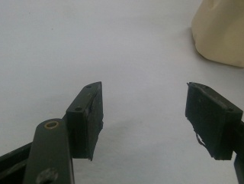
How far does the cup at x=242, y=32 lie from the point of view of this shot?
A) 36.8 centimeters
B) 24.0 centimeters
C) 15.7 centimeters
C
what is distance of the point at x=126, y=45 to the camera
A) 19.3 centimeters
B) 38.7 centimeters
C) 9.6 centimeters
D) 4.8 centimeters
A
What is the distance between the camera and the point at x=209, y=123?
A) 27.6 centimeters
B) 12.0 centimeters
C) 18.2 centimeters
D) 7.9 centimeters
D
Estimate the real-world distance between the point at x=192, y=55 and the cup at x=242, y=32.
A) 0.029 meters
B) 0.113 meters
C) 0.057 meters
C
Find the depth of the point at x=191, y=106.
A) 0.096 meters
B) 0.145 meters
A
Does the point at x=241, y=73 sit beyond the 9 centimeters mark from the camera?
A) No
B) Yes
B
